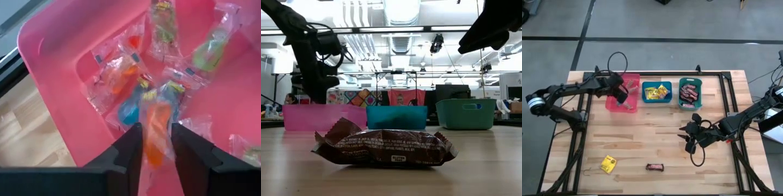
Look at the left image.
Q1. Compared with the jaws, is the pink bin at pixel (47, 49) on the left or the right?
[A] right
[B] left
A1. B

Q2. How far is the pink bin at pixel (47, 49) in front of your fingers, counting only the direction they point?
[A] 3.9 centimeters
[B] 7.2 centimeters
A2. B

